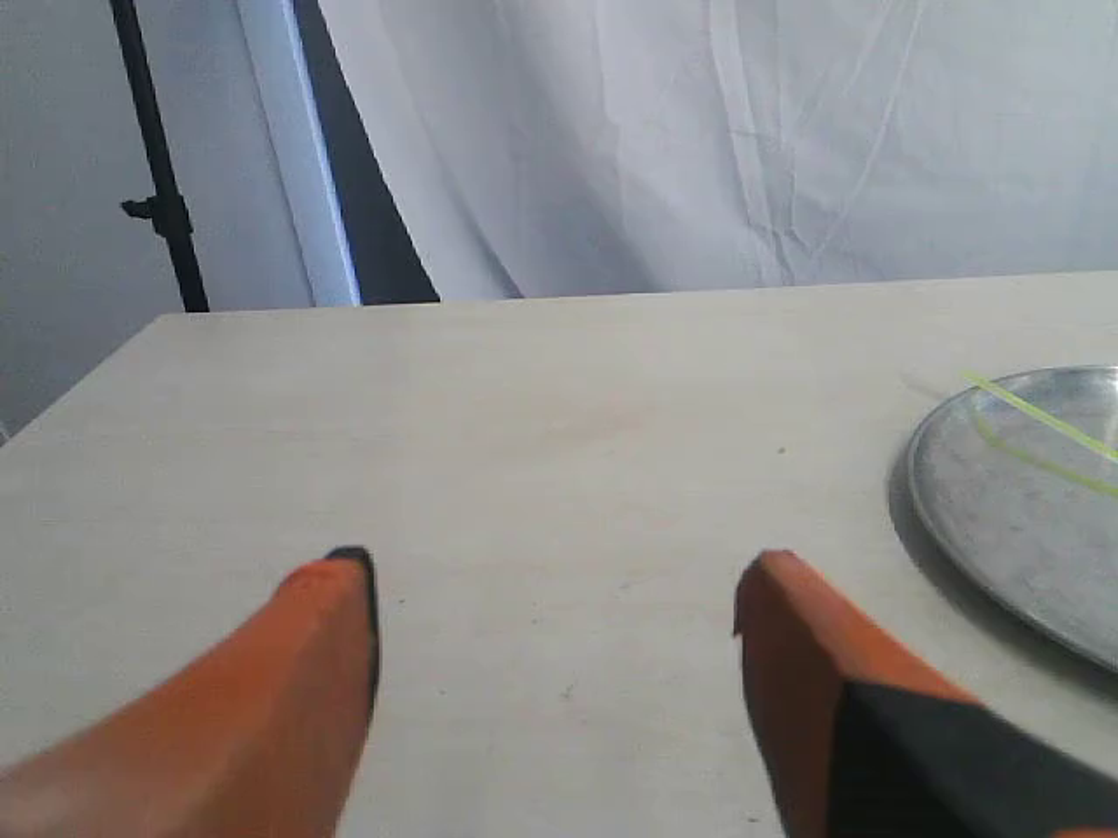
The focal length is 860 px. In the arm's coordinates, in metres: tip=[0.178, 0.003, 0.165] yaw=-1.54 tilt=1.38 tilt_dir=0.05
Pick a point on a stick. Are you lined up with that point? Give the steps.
Stick: at (1040, 414)
Going straight down, the gripper lands: below the image
Error right in the image ≈ 0.241 m
Error up in the image ≈ 0.300 m
Image right, in the arm's axes = (cos(yaw), sin(yaw)) = (cos(-1.54), sin(-1.54)) = (0.031, -1.000)
Image up, in the arm's axes = (-sin(yaw), cos(yaw)) = (1.000, 0.031)
Move = error right × image right + error up × image up = 0.241 × (0.031, -1.000) + 0.300 × (1.000, 0.031) = (0.307, -0.232) m
Target = tip + move = (0.178, 0.003) + (0.307, -0.232) = (0.485, -0.229) m
Length of the move = √(0.307² + (-0.232)²) = 0.385 m
Lined up (within 0.02 m)? 0.385 ≥ 0.02, so no
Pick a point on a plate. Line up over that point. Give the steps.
Plate: at (1014, 526)
Going straight down, the gripper lands: below the image
Error right in the image ≈ 0.192 m
Error up in the image ≈ 0.217 m
Image right, in the arm's axes = (cos(yaw), sin(yaw)) = (cos(-1.54), sin(-1.54)) = (0.031, -1.000)
Image up, in the arm's axes = (-sin(yaw), cos(yaw)) = (1.000, 0.031)
Move = error right × image right + error up × image up = 0.192 × (0.031, -1.000) + 0.217 × (1.000, 0.031) = (0.223, -0.185) m
Target = tip + move = (0.178, 0.003) + (0.223, -0.185) = (0.401, -0.182) m
Length of the move = √(0.223² + (-0.185)²) = 0.290 m
Lined up before the move (within 0.02 m)? 0.290 ≥ 0.02, so no
